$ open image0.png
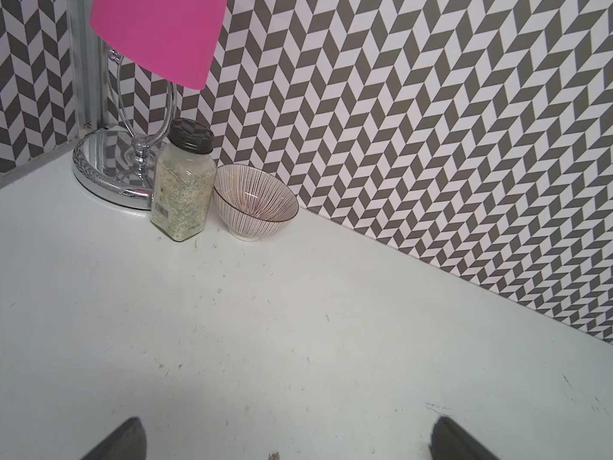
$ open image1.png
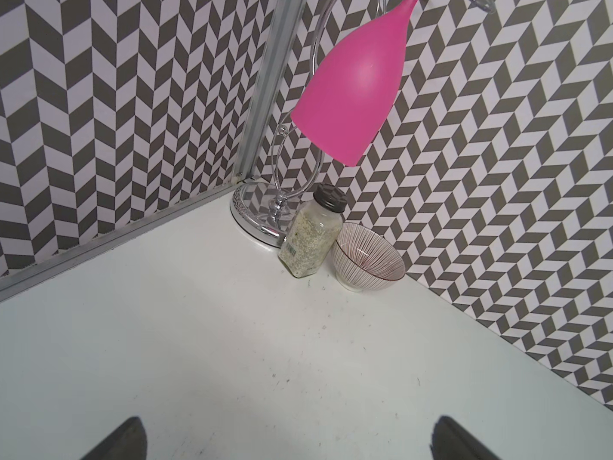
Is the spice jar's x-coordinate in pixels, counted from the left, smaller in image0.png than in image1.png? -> yes
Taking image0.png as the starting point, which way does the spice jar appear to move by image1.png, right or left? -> right
